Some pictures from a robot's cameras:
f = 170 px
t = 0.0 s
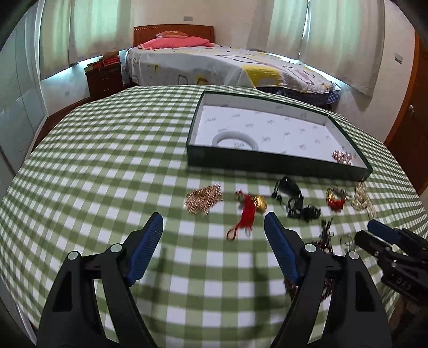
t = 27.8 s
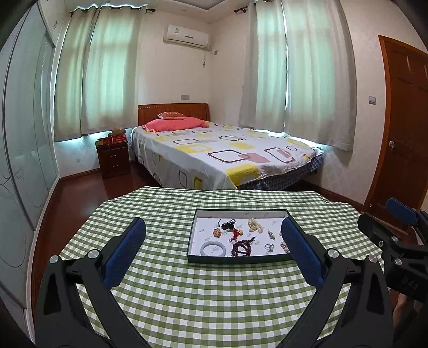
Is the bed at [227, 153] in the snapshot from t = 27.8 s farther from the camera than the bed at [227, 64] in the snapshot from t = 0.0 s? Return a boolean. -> true
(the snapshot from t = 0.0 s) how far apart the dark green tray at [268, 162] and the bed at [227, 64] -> 51.9 cm
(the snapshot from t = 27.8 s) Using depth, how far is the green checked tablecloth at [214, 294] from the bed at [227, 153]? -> 90.7 cm
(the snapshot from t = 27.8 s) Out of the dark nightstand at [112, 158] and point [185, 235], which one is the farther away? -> the dark nightstand at [112, 158]
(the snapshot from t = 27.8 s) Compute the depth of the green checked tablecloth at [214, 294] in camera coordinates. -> 29.5 cm
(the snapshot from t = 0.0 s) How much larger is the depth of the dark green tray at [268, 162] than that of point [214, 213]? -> 3.2 cm
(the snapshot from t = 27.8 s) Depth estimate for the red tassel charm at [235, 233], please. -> 48.3 cm
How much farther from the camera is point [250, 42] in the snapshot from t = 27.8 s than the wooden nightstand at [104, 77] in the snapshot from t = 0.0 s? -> 41.0 cm
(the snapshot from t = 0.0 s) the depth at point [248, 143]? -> 25.6 cm
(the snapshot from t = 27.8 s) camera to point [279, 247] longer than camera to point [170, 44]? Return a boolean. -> false
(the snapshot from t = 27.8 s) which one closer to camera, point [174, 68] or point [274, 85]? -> point [274, 85]
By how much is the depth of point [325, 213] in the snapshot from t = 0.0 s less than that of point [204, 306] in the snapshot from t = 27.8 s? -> 9.0 cm
